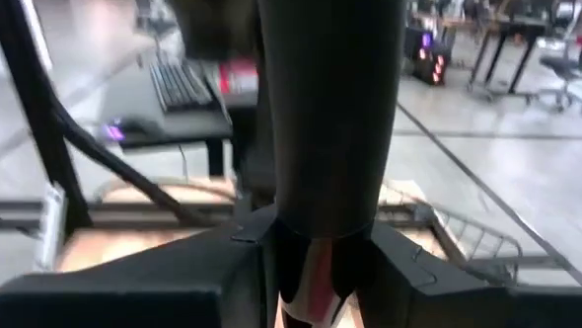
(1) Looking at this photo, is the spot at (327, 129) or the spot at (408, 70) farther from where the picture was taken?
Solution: spot at (408, 70)
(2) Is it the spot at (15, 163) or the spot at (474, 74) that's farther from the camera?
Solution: spot at (474, 74)
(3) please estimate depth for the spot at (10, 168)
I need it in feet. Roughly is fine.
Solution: 7
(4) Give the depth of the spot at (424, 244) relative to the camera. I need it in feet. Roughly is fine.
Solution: 2
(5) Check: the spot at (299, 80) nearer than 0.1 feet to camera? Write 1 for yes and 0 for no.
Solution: 0
